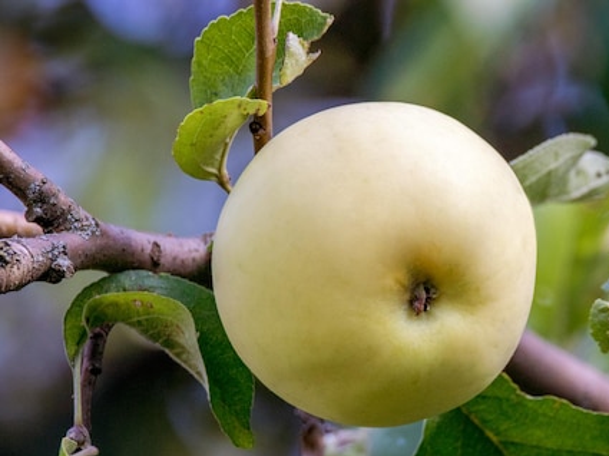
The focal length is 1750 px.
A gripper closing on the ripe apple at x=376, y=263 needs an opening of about 0.07 m.
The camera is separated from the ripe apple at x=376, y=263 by 0.37 m.
